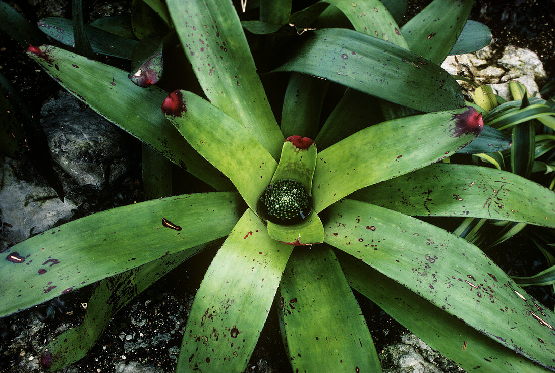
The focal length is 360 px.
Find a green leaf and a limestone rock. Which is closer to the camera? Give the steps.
Green leaf: pixel (126, 107), depth ≈ 50.3 cm
Limestone rock: pixel (85, 143), depth ≈ 63.4 cm
Depths: 50.3 < 63.4
Closer: green leaf
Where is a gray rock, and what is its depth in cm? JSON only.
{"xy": [498, 69], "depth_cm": 86.8}
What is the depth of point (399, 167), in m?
0.479
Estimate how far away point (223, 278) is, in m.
0.452
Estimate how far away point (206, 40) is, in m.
0.497
